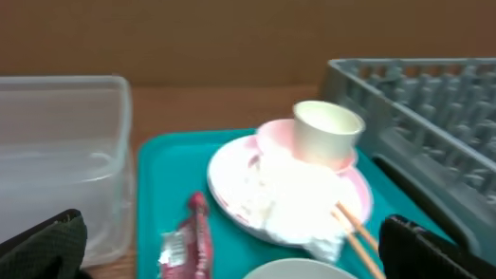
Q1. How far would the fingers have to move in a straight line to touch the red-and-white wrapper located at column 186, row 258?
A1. Estimated at 19.9 cm.

